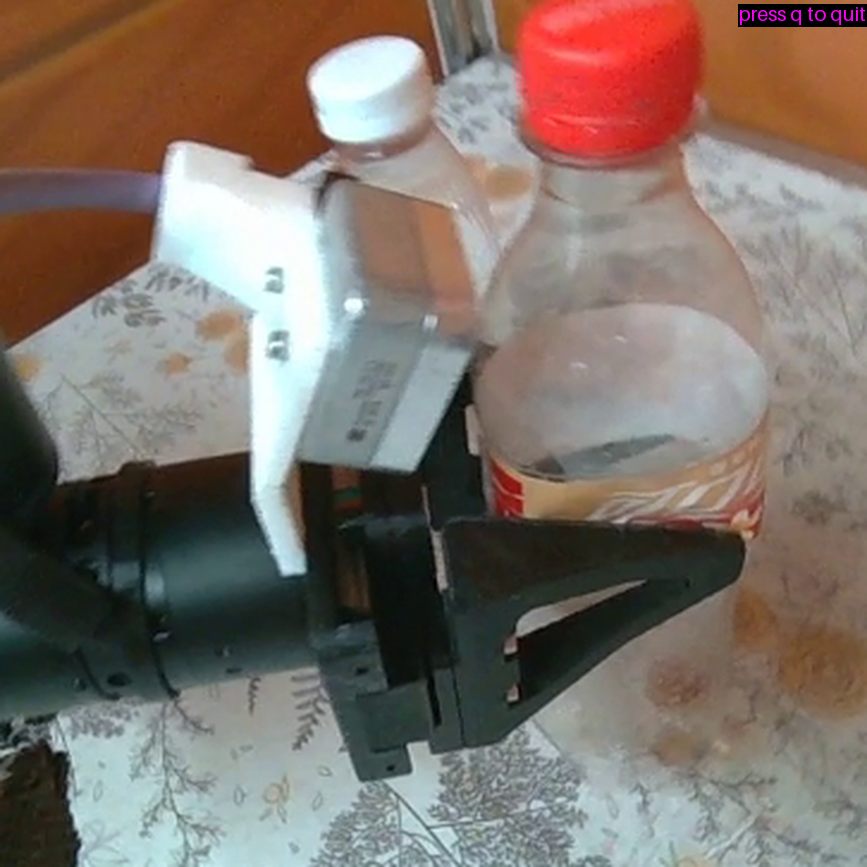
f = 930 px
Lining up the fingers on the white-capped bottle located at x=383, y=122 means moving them 2.7cm left and 3.8cm up.
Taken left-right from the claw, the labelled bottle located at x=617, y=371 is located 3.0cm right.
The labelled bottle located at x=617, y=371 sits 18.8cm from the camera.
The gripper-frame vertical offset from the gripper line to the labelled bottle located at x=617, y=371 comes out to 0.6cm up.
